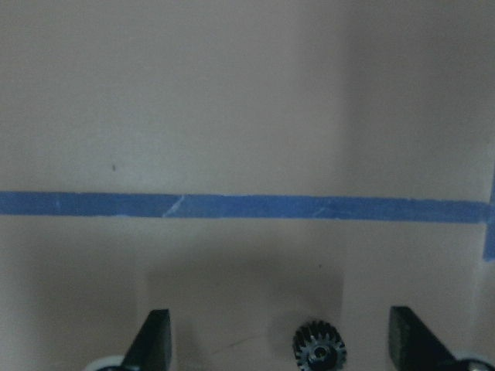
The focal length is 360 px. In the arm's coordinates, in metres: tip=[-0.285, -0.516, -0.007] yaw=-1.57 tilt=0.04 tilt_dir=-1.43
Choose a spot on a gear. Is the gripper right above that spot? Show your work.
Gear: at (320, 351)
Where the gripper would land: (277, 315)
Error right in the image ≈ 0.018 m
Error up in the image ≈ -0.013 m
Image right, in the arm's axes = (cos(yaw), sin(yaw)) = (cos(-1.57), sin(-1.57)) = (0.001, -1.000)
Image up, in the arm's axes = (-sin(yaw), cos(yaw)) = (1.000, 0.001)
Move = error right × image right + error up × image up = 0.018 × (0.001, -1.000) + (-0.013) × (1.000, 0.001) = (-0.013, -0.018) m
New position = tip + move = (-0.285, -0.516) + (-0.013, -0.018) = (-0.298, -0.534) m
Distance to move = √((-0.013)² + (-0.018)²) = 0.022 m
Lined up (within 0.02 m)? 0.022 ≥ 0.02, so no
